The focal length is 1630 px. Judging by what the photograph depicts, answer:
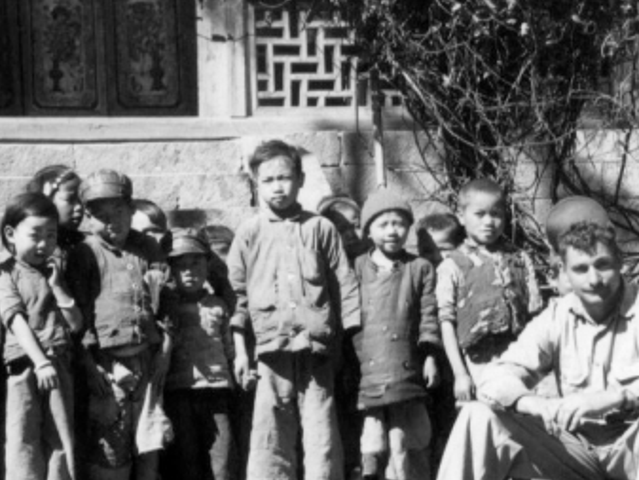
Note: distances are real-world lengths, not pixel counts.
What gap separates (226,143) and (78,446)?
3.28 meters

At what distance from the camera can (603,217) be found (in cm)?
569

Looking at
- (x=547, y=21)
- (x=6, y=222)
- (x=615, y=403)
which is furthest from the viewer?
(x=547, y=21)

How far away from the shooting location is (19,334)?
254 inches

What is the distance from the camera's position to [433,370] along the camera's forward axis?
6.98 m

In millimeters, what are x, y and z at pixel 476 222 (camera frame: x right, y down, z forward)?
(689, -75, 7097)

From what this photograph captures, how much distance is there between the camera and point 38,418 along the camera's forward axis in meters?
6.56

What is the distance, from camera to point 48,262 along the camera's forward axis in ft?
21.8

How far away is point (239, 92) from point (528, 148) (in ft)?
7.08

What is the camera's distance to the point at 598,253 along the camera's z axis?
17.9 feet

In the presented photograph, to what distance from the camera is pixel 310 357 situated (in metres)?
6.93

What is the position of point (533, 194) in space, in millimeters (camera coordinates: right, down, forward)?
(1123, -240, 8492)

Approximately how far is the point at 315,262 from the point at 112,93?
4791 mm

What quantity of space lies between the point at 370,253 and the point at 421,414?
0.75m

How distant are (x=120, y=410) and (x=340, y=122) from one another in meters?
3.38

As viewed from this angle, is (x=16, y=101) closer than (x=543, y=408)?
No

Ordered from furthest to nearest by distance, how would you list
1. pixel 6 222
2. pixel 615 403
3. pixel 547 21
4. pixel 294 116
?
pixel 294 116 > pixel 547 21 > pixel 6 222 > pixel 615 403

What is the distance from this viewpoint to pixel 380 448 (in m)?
6.95

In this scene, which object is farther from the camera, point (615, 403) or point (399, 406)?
point (399, 406)

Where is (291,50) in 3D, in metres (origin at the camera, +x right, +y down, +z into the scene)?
(-0.17, -1.16, 10.08)

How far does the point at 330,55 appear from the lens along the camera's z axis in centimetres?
994

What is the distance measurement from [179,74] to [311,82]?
1.66 meters

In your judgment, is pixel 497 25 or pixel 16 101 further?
pixel 16 101
